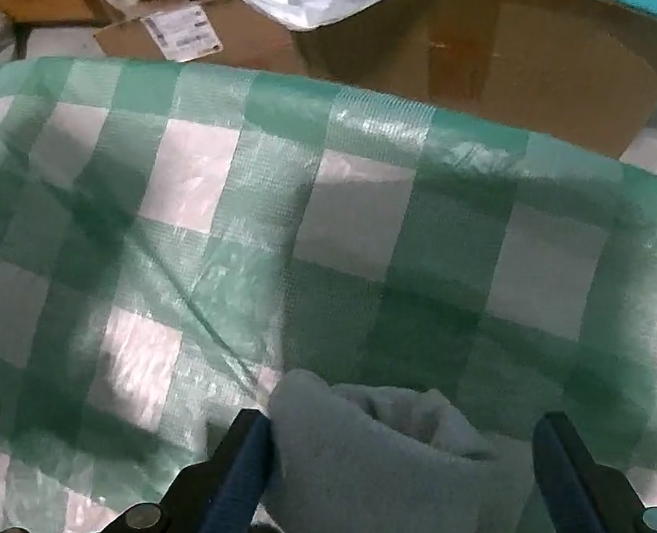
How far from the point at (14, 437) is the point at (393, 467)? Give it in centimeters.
14.7 cm

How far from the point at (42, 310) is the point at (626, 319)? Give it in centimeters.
19.9 cm

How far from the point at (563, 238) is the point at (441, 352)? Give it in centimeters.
5.0 cm

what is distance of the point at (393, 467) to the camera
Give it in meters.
0.098 m

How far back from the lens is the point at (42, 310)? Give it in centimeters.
16.2 cm

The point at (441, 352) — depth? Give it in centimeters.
13.9 cm

